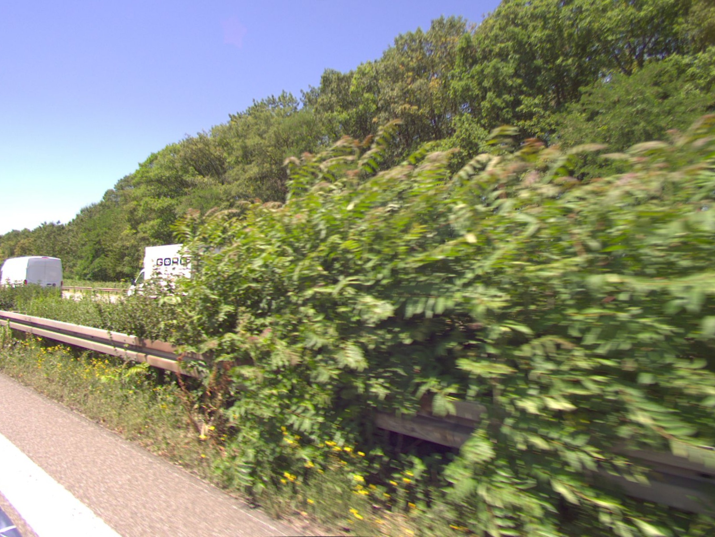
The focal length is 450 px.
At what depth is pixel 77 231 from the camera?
71.3m

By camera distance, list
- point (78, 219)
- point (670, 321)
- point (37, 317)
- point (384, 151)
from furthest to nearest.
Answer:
1. point (78, 219)
2. point (37, 317)
3. point (384, 151)
4. point (670, 321)

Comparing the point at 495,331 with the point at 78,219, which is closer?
the point at 495,331

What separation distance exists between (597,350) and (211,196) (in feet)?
153

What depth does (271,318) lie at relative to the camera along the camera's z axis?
20.4 meters

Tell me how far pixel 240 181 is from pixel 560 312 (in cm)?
4463

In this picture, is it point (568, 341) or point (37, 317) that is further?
point (37, 317)

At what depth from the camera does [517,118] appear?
245 centimetres

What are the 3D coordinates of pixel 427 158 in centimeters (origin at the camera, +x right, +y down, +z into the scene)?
(46, -72, 305)

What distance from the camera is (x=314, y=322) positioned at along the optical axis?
18638 mm

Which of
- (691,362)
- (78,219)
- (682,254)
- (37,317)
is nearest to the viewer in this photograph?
(691,362)

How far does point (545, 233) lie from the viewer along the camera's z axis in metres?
2.40

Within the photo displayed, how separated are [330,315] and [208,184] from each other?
30.5 meters

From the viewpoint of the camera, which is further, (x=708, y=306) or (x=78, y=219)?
(x=78, y=219)

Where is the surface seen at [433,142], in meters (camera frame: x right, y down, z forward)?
(0.59, -0.96, 3.53)

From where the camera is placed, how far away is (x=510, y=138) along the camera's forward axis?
2.52m

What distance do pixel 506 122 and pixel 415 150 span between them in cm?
108

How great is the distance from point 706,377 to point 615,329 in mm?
427

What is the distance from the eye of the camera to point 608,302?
2.32 meters

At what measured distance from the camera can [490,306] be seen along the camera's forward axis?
2.46 m

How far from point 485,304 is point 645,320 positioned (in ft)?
2.26

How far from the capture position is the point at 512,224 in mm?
2603

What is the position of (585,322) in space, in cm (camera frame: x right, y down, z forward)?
(107, 25, 221)
